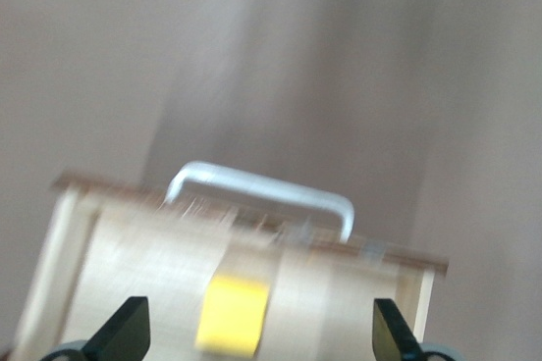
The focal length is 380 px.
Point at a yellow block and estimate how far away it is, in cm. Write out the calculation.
Position in the image: (235, 303)
Endpoints: (225, 353), (240, 278)
Span in the image = √((240 - 225)² + (353 - 278)²) = 76 px
Actual span ≈ 6.6 cm
Distance = focal length · actual span / span in the image = 380 · 6.6 / 76 = 33.0 cm
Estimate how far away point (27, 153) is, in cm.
46.7
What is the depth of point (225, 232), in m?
0.34
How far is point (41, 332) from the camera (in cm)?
29.8
